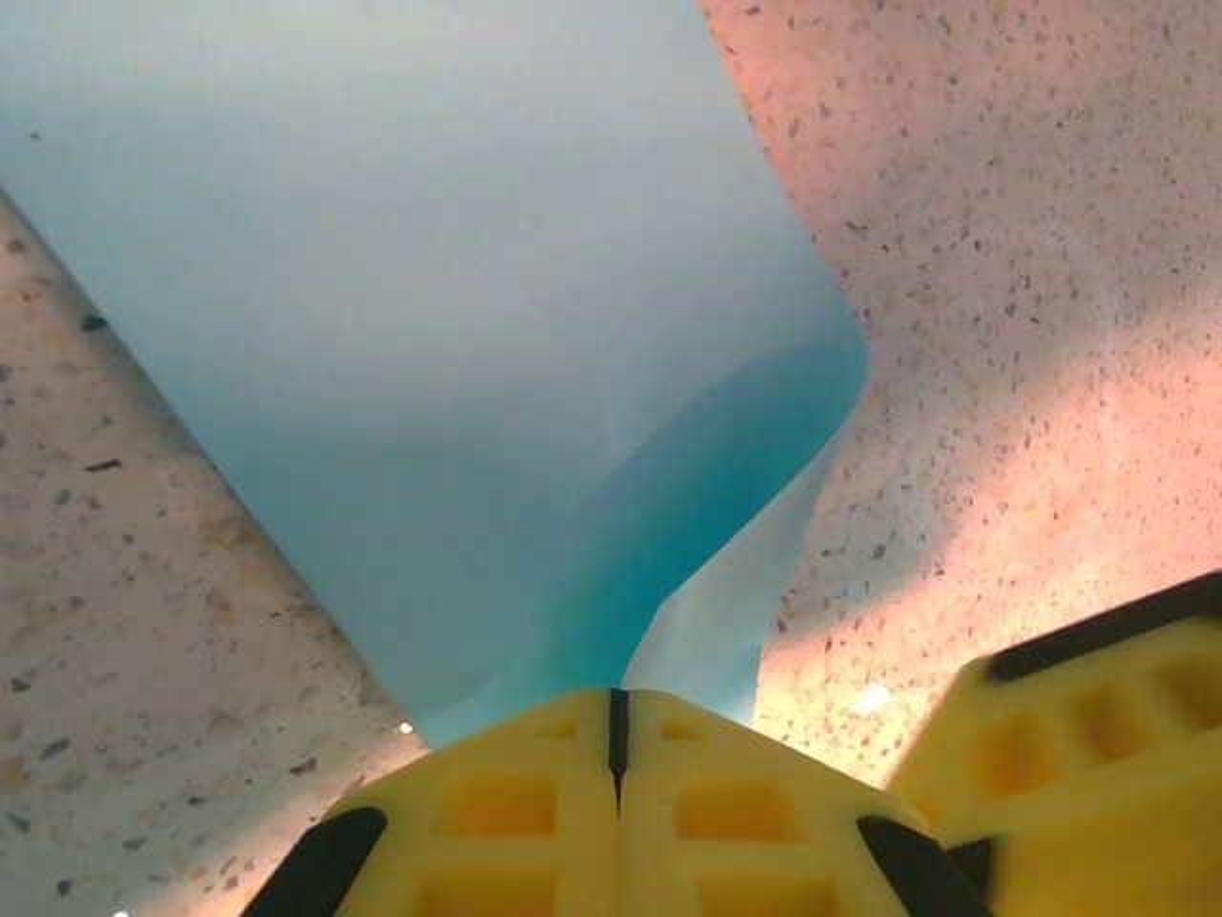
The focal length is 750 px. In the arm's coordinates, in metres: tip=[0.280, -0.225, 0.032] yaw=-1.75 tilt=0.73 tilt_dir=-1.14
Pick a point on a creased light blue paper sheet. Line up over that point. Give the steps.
Creased light blue paper sheet: at (468, 277)
Spot straight below the gripper: (530, 674)
Error right in the image ≈ -0.010 m
Error up in the image ≈ 0.057 m
Image right, in the arm's axes = (cos(yaw), sin(yaw)) = (cos(-1.75), sin(-1.75)) = (-0.178, -0.984)
Image up, in the arm's axes = (-sin(yaw), cos(yaw)) = (0.984, -0.178)
Move = error right × image right + error up × image up = -0.010 × (-0.178, -0.984) + 0.057 × (0.984, -0.178) = (0.058, 0.000) m
Goal = tip + move = (0.280, -0.225) + (0.058, 0.000) = (0.338, -0.225) m
Distance to move = √(0.058² + 0.000²) = 0.058 m
Lined up before moving (within 0.02 m)? 0.058 ≥ 0.02, so no
